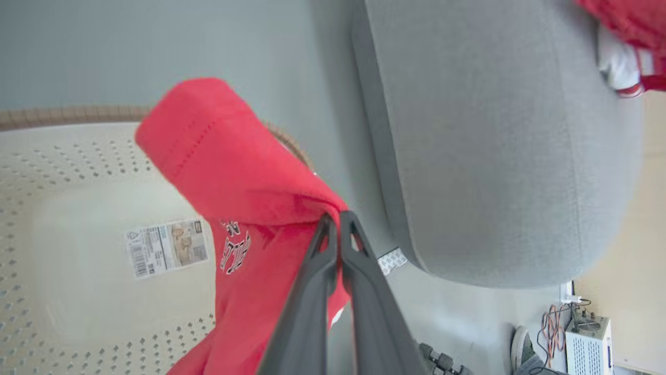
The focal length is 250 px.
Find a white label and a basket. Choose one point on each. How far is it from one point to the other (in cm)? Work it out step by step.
White label: pixel (166, 247), depth ≈ 30.7 cm
Basket: pixel (62, 172), depth ≈ 22.5 cm
Difference across the image ≈ 9.7 cm
Depth difference = 30.7 − 22.5 = 8.2 cm
Distance = √(difference across the image² + depth difference²) = √(9.7² + 8.2²) = 12.7 cm
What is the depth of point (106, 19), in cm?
28.8
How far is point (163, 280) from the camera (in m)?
0.30
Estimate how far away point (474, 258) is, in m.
0.35
